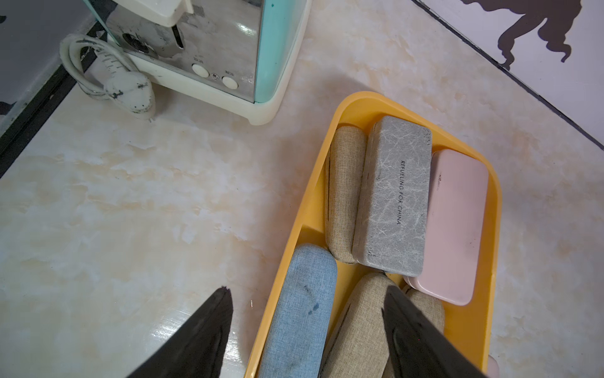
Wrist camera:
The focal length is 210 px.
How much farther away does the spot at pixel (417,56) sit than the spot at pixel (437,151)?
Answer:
Around 0.099 meters deeper.
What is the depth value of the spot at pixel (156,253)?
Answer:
It's roughly 0.219 meters from the lens.
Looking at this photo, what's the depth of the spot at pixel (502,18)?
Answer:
The spot at pixel (502,18) sits about 0.391 meters away.
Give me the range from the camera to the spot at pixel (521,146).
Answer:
Roughly 0.401 meters from the viewpoint.
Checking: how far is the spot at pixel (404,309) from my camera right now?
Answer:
The spot at pixel (404,309) sits about 0.078 meters away.
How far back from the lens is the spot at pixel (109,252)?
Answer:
Its depth is about 0.209 meters.
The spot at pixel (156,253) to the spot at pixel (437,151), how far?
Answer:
Roughly 0.340 meters in a straight line.
